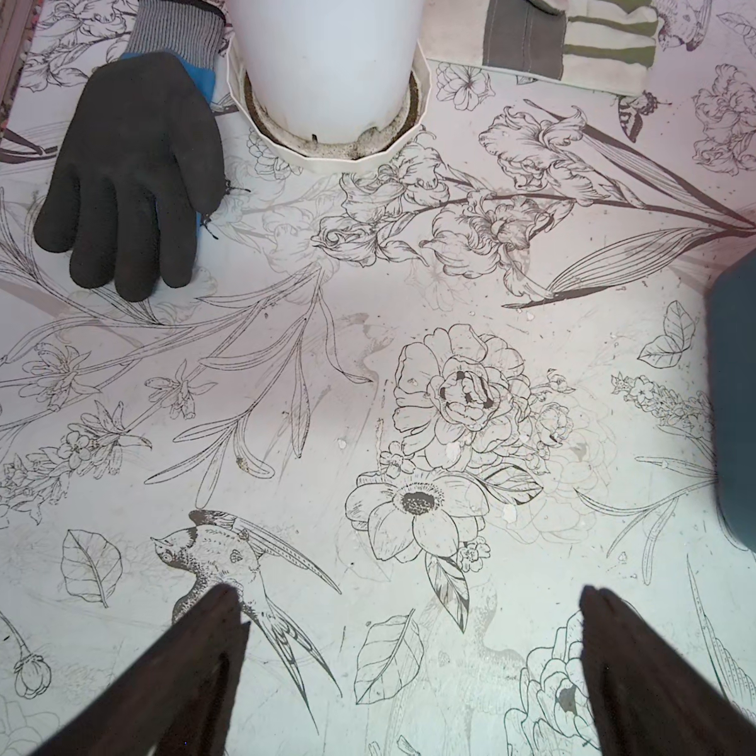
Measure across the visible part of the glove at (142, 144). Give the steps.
True size: about 11.4 cm
Opposite edges: (73, 117), (223, 176)
Size in pixels = sqrt((223 - 73)^2 + (176 - 117)^2) = 161 px
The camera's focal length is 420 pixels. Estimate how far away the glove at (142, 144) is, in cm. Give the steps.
Depth = focal length * true size / size in pixels = 420 * 11.4 / 161 = 29.7 cm
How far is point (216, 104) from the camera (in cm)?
35.5
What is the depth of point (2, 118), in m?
0.340
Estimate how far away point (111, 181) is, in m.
0.302
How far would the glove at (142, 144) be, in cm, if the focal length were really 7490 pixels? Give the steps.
Depth = focal length * true size / size in pixels = 7490 * 11.4 / 161 = 530.3 cm
